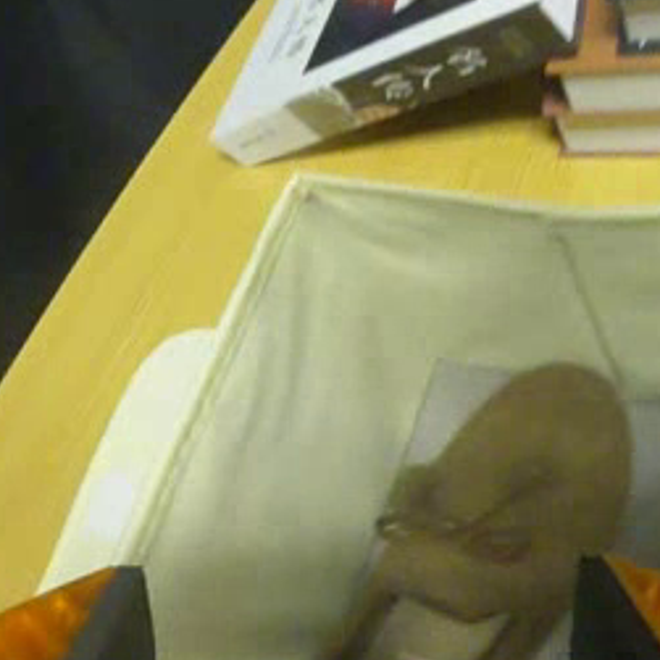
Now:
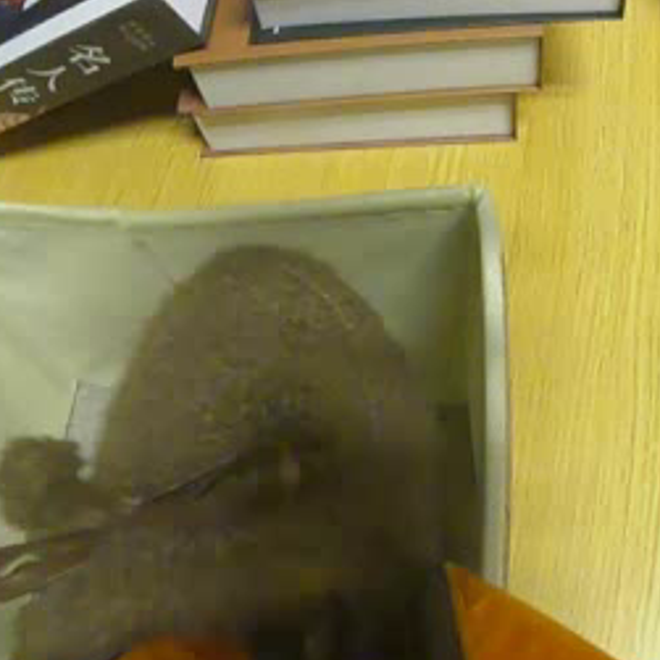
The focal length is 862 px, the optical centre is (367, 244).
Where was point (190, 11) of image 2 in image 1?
[563, 21]
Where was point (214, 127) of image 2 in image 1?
[575, 130]
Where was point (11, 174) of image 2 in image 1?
[377, 162]
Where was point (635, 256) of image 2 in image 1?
out of view
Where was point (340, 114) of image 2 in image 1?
out of view
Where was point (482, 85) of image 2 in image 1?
out of view
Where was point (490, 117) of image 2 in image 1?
out of view
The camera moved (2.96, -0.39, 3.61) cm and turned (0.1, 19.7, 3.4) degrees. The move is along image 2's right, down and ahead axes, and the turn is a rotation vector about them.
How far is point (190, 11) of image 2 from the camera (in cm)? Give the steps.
In image 1: (563, 21)
Lens distortion: too large to triangulate
Depth: about 37.7 cm
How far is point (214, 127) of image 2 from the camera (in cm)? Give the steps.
In image 1: (575, 130)
Lens distortion: too large to triangulate
Depth: about 43.7 cm
